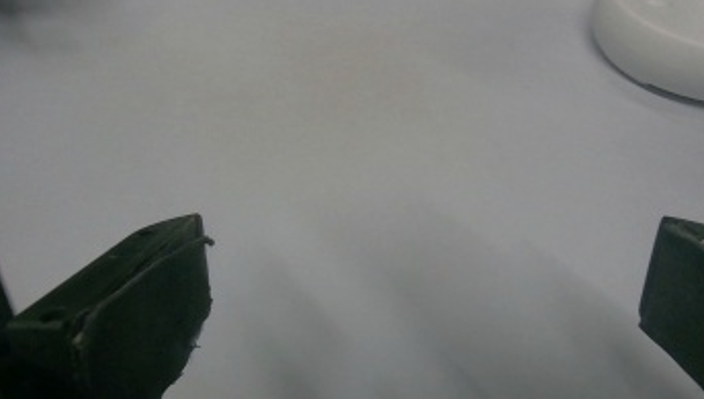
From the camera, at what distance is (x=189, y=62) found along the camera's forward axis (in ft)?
0.849

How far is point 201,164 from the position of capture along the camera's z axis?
203 mm

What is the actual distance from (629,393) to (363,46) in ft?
0.687

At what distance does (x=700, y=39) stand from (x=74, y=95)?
307 millimetres

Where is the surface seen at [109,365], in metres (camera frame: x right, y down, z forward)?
(-0.033, 0.022, 0.061)

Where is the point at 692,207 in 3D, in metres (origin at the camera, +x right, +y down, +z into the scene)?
(0.133, 0.003, 0.165)

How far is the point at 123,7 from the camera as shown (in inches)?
12.16

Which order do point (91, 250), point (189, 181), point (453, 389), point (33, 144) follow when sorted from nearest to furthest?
point (453, 389), point (91, 250), point (189, 181), point (33, 144)

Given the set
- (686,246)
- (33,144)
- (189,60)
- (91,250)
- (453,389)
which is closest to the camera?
(686,246)

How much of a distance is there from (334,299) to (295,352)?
0.072ft

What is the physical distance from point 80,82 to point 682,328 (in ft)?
0.943

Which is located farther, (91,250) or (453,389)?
(91,250)

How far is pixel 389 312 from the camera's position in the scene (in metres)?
0.149

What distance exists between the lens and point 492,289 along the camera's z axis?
0.151m

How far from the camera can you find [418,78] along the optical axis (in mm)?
232

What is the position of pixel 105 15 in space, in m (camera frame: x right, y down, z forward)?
(-0.162, -0.122, 0.303)

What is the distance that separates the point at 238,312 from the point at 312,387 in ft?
0.123

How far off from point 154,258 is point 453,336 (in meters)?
0.100

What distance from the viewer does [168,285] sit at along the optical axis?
7.5cm

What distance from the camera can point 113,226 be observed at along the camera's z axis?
0.185 metres

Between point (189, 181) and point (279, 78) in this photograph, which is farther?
point (279, 78)

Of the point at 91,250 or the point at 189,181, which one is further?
the point at 189,181

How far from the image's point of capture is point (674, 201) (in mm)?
167
